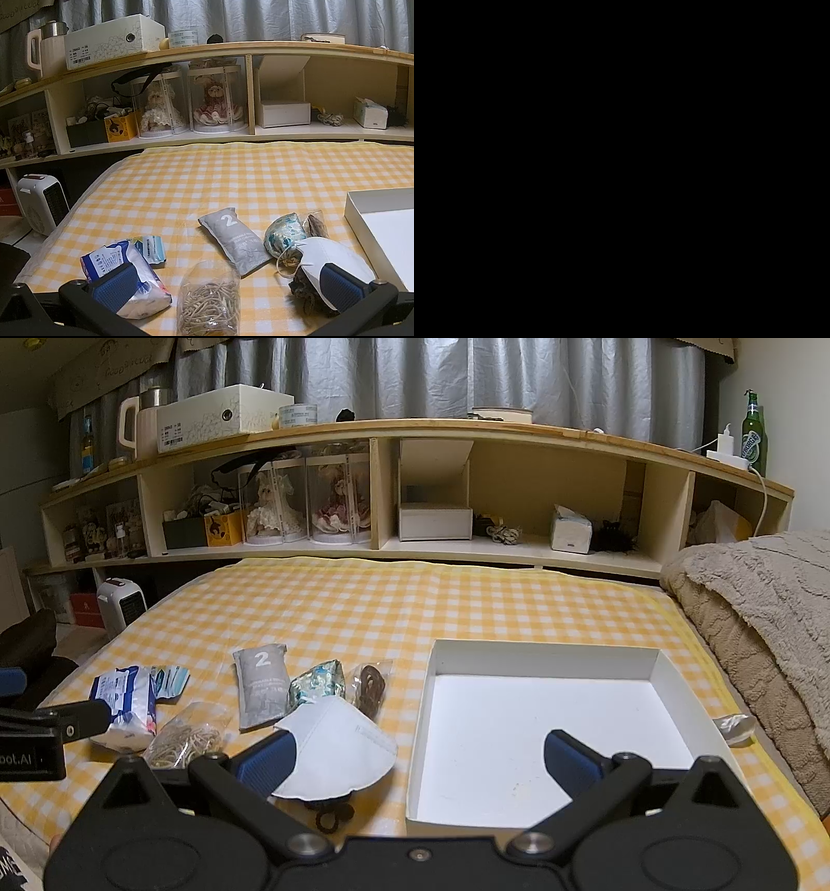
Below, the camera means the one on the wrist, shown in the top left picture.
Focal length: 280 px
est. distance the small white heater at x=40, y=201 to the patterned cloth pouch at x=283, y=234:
78.7 cm.
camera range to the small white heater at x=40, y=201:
80.4 cm.
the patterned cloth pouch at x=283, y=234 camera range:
40.3 cm.
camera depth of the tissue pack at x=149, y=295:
31.2 cm.
